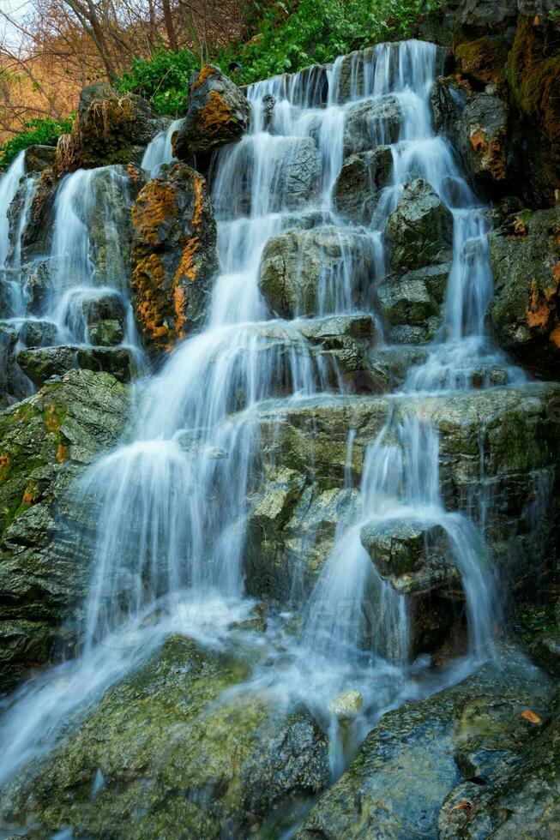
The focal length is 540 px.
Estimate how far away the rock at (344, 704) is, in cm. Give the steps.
Opposite edges: (329, 704), (363, 704)
Real size: about 22.4 cm
Size in pixels = 363 - 329 = 34 px
Depth = focal length * real size / size in pixels = 540 * 22.4 / 34 = 355.8 cm
